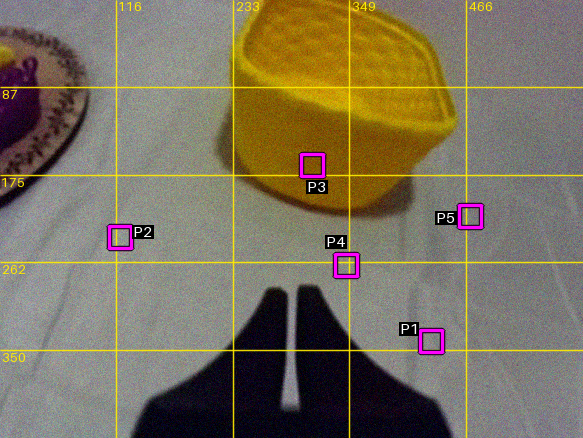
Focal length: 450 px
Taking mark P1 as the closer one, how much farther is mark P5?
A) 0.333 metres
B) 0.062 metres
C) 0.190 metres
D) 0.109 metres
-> D
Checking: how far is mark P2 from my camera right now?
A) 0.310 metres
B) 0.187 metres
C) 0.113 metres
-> A
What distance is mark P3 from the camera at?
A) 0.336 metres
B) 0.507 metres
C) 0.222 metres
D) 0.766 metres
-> A
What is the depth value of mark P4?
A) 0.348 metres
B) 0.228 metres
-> A
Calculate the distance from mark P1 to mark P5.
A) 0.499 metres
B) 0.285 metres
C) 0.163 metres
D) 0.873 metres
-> C
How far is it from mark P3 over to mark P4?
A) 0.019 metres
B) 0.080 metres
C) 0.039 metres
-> B
